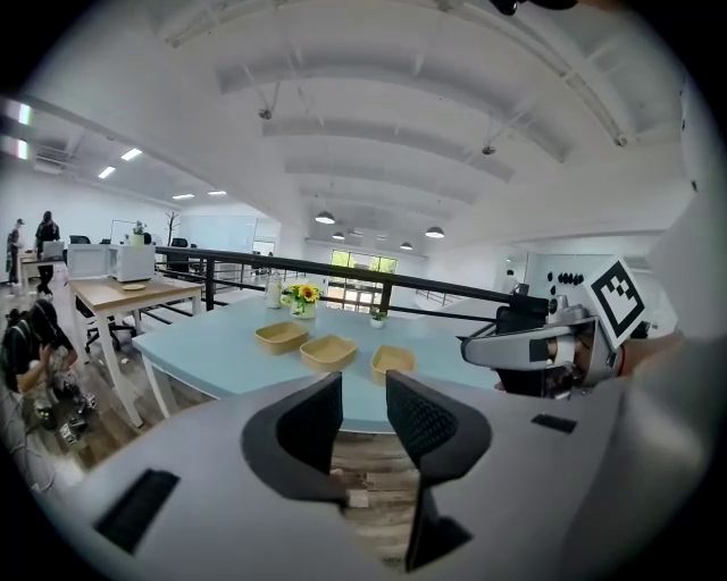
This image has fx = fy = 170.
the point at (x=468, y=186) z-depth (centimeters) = 362
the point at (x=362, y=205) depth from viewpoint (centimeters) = 527
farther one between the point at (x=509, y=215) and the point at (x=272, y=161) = point at (x=509, y=215)
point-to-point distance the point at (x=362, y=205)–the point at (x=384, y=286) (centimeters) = 492
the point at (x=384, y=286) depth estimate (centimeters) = 118
